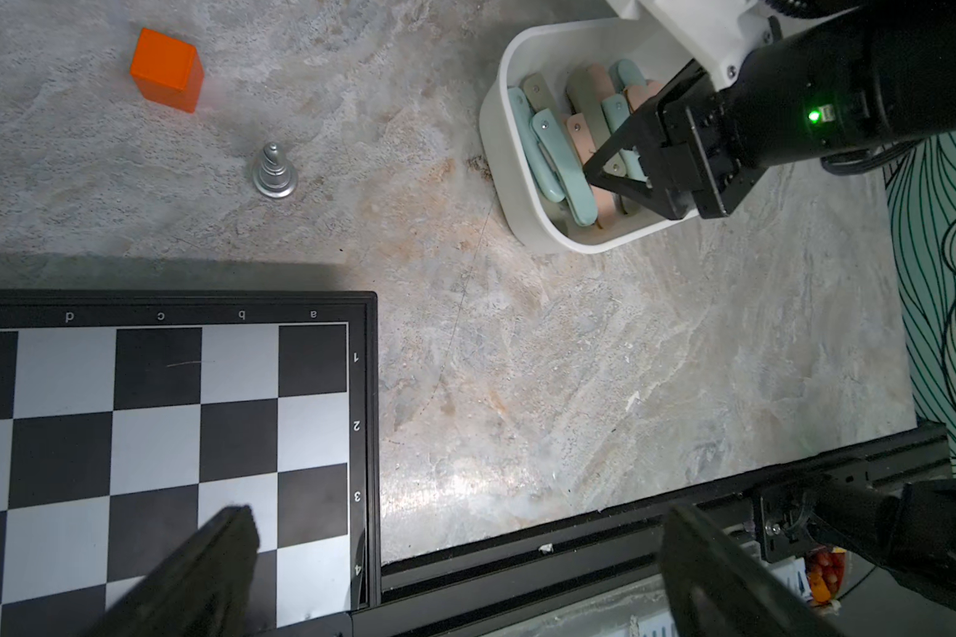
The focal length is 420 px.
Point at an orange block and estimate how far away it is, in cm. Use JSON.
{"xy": [167, 66], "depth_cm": 24.3}
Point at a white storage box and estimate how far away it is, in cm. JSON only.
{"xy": [557, 48], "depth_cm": 33.2}
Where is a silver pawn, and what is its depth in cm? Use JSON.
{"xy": [273, 177], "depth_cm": 26.8}
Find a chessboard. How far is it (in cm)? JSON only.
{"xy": [76, 421], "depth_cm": 20.6}
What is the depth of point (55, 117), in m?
0.24
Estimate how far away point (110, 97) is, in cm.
25.7
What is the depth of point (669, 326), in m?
0.41
